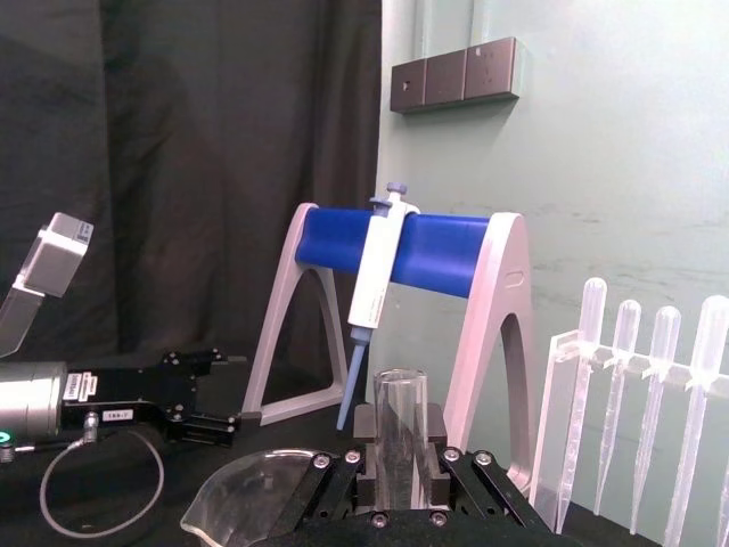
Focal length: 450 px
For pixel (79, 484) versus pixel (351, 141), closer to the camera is pixel (79, 484).
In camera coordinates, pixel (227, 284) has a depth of 86.0 centimetres.
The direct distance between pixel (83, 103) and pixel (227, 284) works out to 37.3 centimetres.
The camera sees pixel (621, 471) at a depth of 68.2 centimetres.
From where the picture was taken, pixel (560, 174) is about 70.8 centimetres away.
